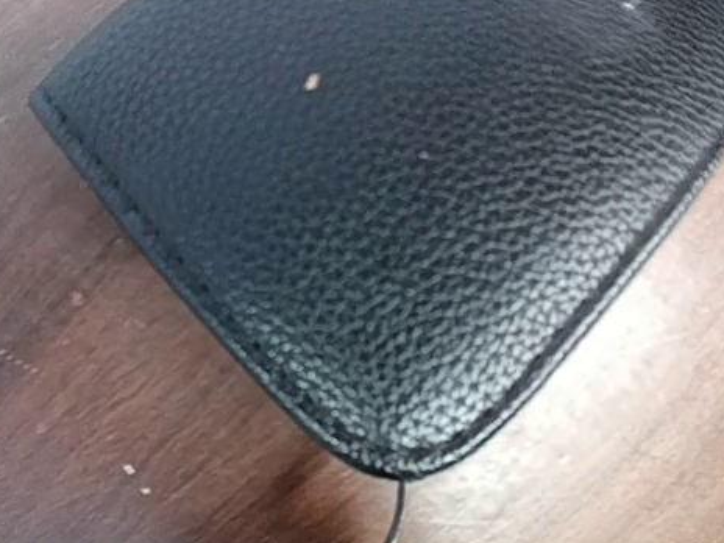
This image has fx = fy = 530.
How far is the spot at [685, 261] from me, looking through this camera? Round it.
It's roughly 12 cm from the lens.
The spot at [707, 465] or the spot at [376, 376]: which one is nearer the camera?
The spot at [376, 376], it seems.
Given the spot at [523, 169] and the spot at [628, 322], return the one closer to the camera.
Should be the spot at [523, 169].
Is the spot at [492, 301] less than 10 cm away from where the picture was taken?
Yes
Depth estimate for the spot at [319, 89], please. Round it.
7 cm from the camera.
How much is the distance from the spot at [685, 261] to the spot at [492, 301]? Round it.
Approximately 8 cm.
